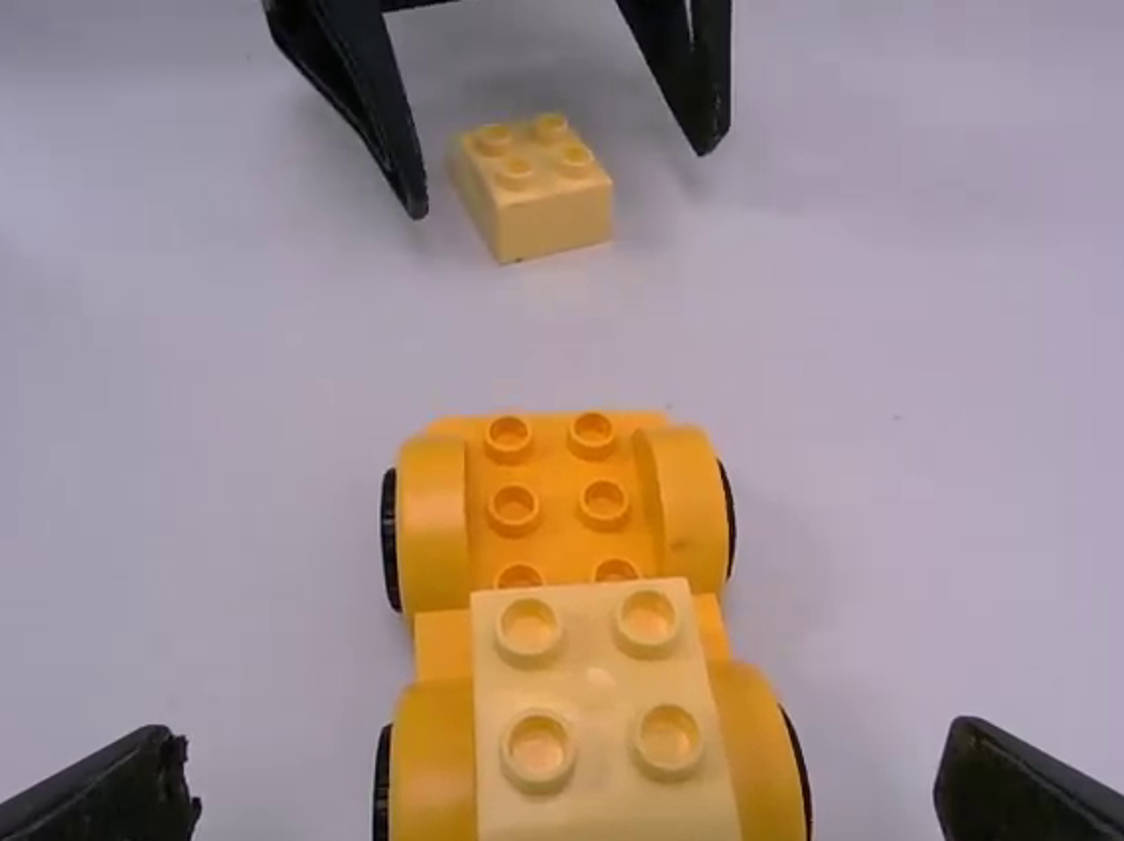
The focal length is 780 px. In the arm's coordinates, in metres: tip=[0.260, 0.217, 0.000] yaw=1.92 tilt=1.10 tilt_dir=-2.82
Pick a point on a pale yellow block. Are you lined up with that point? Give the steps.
Pale yellow block: pixel (605, 792)
Where the gripper would land, going straight down: (563, 766)
Offset right in the image ≈ 0.004 m
Offset up in the image ≈ -0.003 m
Image right, in the arm's axes = (cos(yaw), sin(yaw)) = (cos(1.92), sin(1.92)) = (-0.342, 0.940)
Image up, in the arm's axes = (-sin(yaw), cos(yaw)) = (-0.940, -0.342)
Move = offset right × image right + offset up × image up = 0.004 × (-0.342, 0.940) + (-0.003) × (-0.940, -0.342) = (0.001, 0.005) m
Goal = tip + move = (0.260, 0.217) + (0.001, 0.005) = (0.261, 0.222) m
Distance to move = √(0.001² + 0.005²) = 0.005 m
Lined up (within 0.02 m)? 0.005 < 0.02, so yes
